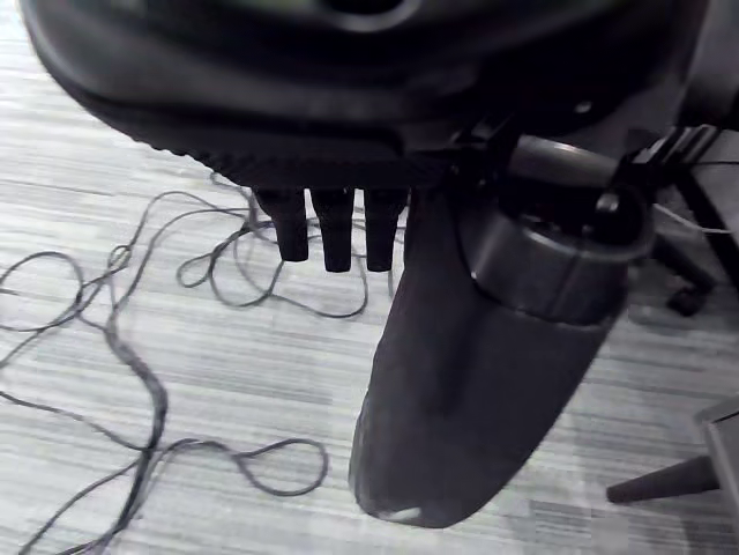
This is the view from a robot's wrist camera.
I'd like the distance from the camera to the spot at <336, 415>.
A: 2563 millimetres
B: 621 millimetres
C: 5206 millimetres
D: 1262 millimetres
Answer: B
I'd like the distance from the camera to the spot at <293, 509>.
A: 305 millimetres
B: 534 millimetres
Answer: B
I'd like the distance from the camera to the spot at <121, 516>.
A: 512 millimetres
B: 111 millimetres
C: 239 millimetres
D: 52 millimetres
Answer: A
